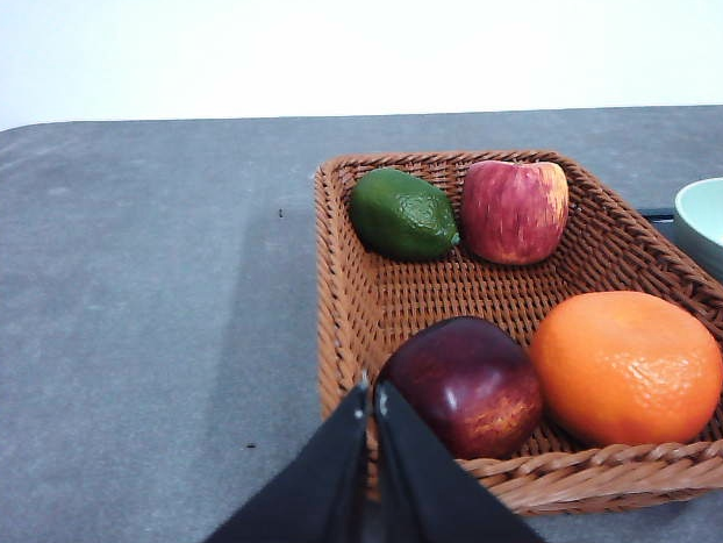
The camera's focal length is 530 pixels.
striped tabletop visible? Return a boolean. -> false
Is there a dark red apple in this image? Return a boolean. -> true
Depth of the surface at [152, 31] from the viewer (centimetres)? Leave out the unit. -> 63
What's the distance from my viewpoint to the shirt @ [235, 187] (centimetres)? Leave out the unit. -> shirt not found
